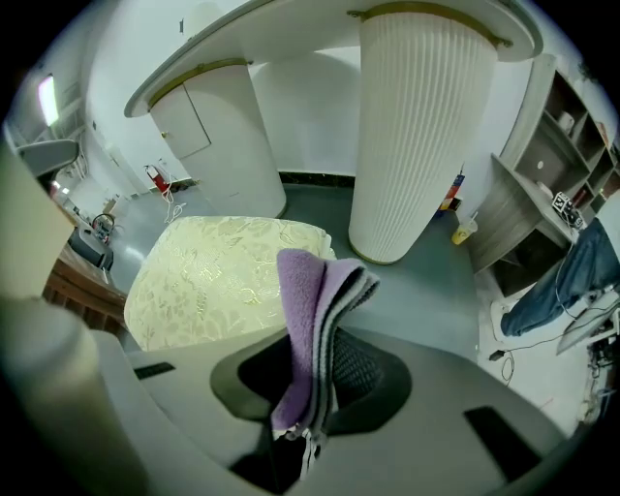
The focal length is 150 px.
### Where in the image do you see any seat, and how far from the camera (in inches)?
<218, 282>, 5.7 inches

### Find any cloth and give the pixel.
<315, 311>

